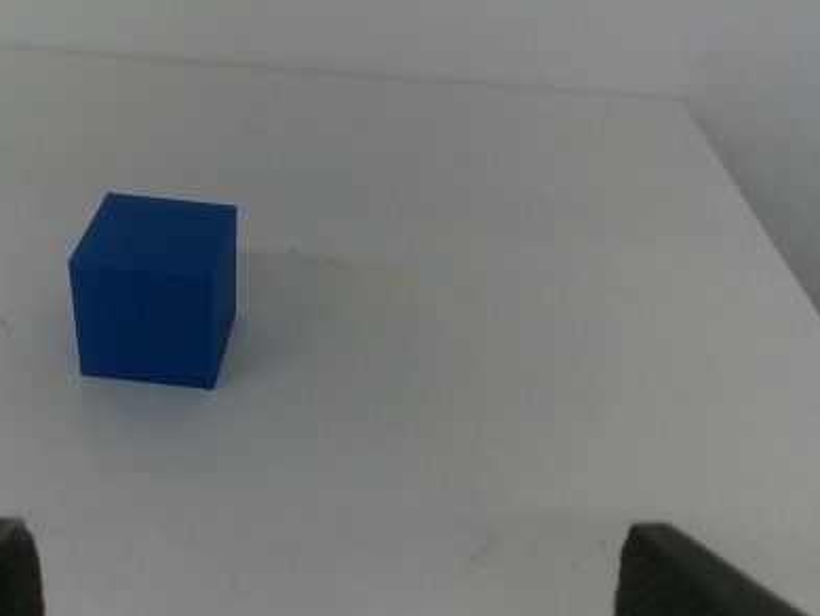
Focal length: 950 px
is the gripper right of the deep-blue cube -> Yes
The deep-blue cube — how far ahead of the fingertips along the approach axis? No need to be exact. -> 0.23 m from the fingertips.
